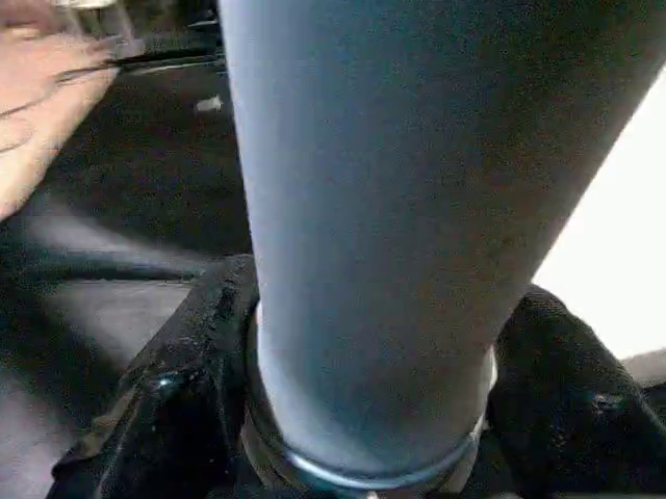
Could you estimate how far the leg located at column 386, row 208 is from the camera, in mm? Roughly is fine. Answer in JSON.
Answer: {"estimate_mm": 46}
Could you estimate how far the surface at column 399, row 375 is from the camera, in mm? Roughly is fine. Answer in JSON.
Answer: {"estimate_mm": 66}
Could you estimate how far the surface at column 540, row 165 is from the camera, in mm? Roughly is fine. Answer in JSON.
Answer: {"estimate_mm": 43}
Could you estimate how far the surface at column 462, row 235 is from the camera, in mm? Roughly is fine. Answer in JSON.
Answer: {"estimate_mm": 48}
